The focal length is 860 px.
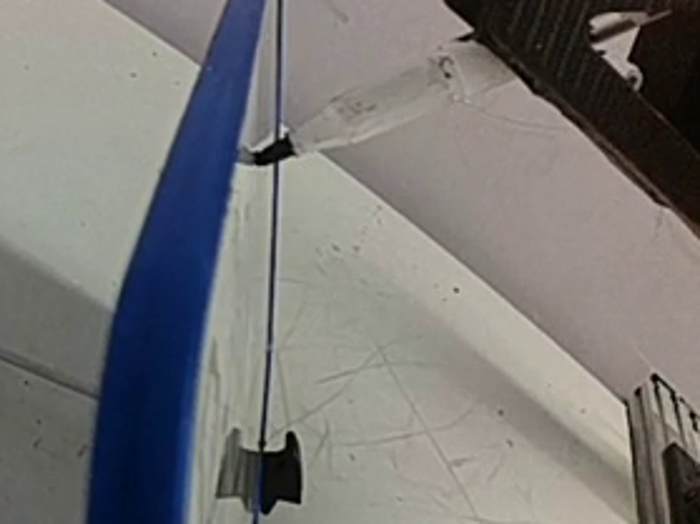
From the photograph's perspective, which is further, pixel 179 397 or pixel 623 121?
pixel 623 121

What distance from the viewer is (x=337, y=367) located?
0.495 meters

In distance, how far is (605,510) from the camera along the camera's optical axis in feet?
1.898

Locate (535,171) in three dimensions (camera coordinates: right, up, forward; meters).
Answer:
(0.167, 0.082, 0.757)

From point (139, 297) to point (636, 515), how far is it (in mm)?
623

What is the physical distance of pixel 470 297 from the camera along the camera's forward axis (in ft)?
2.361

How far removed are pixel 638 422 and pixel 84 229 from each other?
0.530 meters

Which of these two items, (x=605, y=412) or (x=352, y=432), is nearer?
(x=352, y=432)

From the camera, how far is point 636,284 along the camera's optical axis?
76.6 cm

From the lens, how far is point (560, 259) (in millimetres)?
774

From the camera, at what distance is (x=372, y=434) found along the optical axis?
462 mm

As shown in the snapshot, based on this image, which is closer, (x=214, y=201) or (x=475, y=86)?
(x=214, y=201)

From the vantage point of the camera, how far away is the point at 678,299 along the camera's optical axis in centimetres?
76.1

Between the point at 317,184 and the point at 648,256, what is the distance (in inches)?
12.17

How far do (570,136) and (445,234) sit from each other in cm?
14.7

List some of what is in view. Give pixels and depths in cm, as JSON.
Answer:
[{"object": "marker", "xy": [382, 104], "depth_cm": 14.1}]

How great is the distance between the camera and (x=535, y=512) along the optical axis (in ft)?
1.679

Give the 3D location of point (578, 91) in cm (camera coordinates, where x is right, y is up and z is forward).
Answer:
(3.8, 2.8, 13.8)
